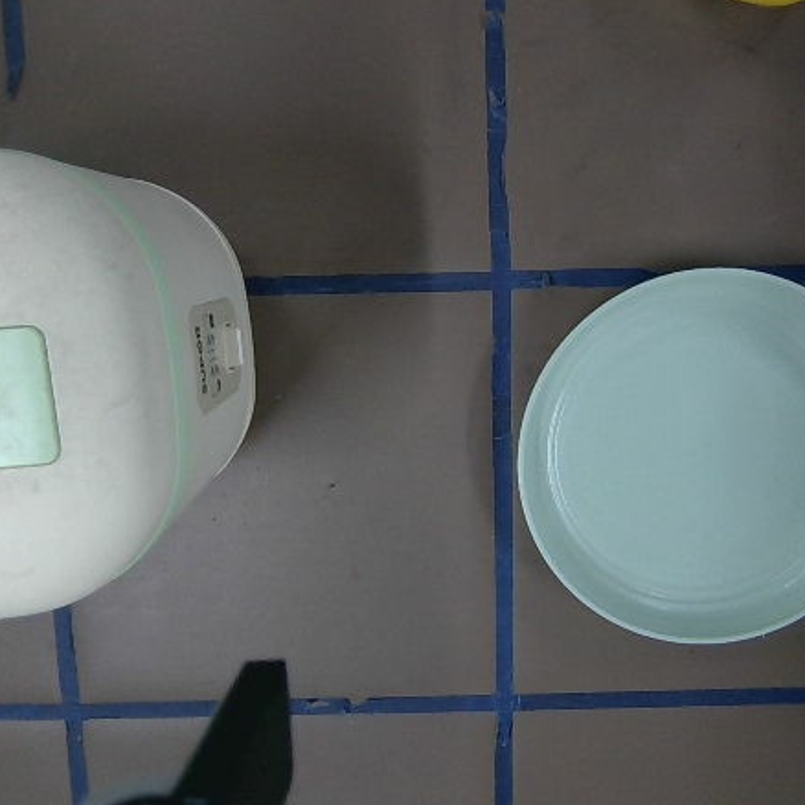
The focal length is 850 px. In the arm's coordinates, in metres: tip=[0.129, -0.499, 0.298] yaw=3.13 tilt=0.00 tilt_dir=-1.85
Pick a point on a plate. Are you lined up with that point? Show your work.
Plate: at (710, 447)
Going straight down, the gripper lands at: (503, 421)
Gap right in the image ~ 0.110 m
Gap up in the image ~ -0.016 m
Image right, in the arm's axes = (cos(yaw), sin(yaw)) = (cos(3.13), sin(3.13)) = (-1.000, 0.012)
Image up, in the arm's axes = (-sin(yaw), cos(yaw)) = (-0.012, -1.000)
Move = gap right * image right + gap up * image up = 0.110 * (-1.000, 0.012) + (-0.016) * (-0.012, -1.000) = (-0.110, 0.017) m
Target = tip + move = (0.129, -0.499) + (-0.110, 0.017) = (0.019, -0.482) m
Distance to move = sqrt((-0.110)**2 + 0.017**2) = 0.111 m
Lined up (within 0.02 m)? 0.111 >= 0.02, so no
